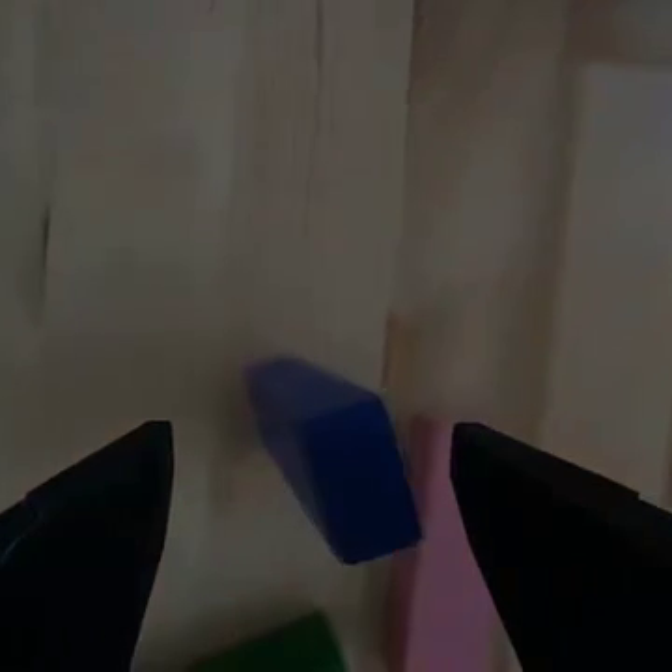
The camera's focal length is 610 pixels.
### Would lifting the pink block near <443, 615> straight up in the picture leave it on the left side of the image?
no

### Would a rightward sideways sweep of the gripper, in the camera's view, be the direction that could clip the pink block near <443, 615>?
yes

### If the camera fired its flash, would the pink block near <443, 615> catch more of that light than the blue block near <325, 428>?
no

